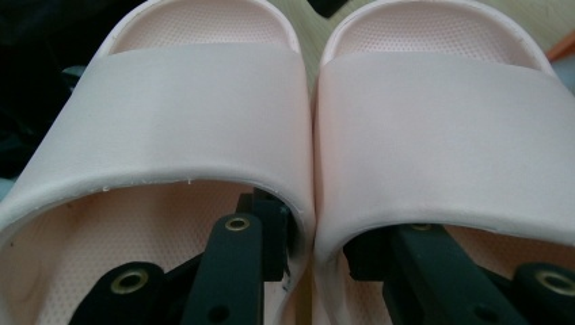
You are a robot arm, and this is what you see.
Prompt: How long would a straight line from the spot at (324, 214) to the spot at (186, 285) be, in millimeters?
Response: Approx. 41mm

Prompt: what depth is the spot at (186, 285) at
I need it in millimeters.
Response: Approx. 65mm

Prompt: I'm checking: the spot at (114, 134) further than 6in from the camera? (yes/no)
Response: No

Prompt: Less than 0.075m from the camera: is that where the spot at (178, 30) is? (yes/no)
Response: No

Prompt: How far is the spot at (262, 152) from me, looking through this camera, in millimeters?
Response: Approx. 86mm

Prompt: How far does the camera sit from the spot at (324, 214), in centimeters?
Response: Approx. 8.6cm

